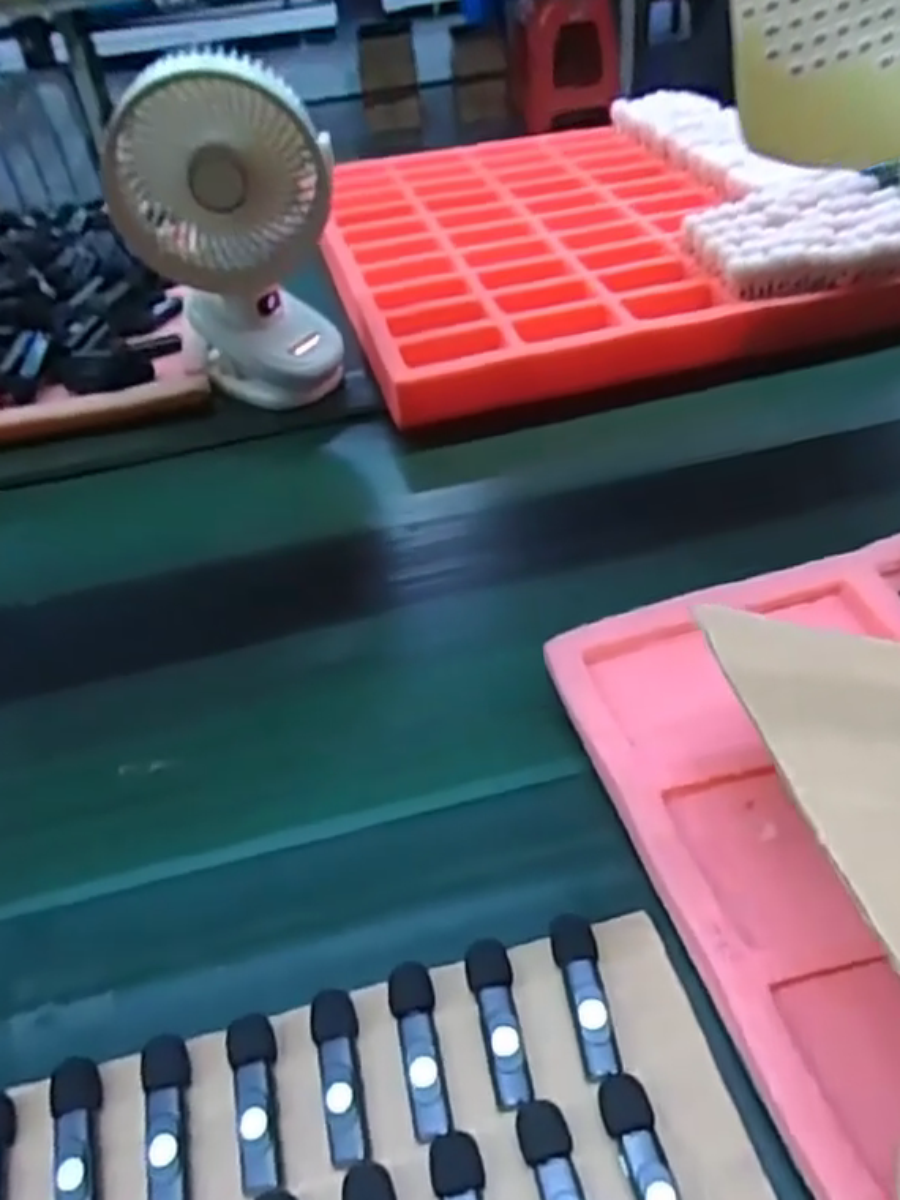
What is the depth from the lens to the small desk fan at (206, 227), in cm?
73.5
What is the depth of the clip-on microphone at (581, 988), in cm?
39.5
